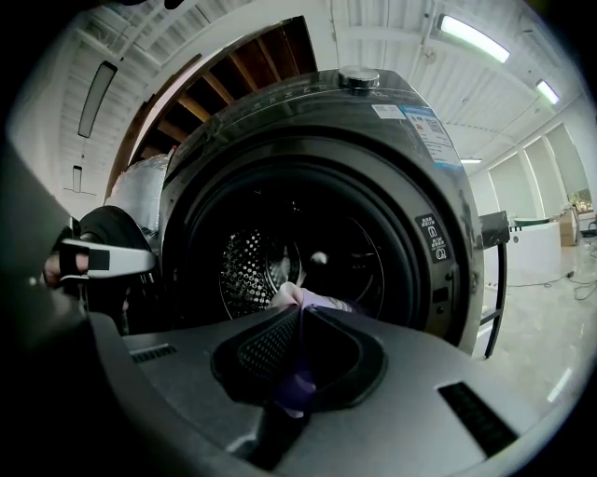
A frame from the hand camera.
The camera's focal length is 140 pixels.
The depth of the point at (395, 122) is 12.5 centimetres.
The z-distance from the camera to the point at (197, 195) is 20.8 centimetres.
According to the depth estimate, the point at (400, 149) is 12.0 centimetres from the camera.
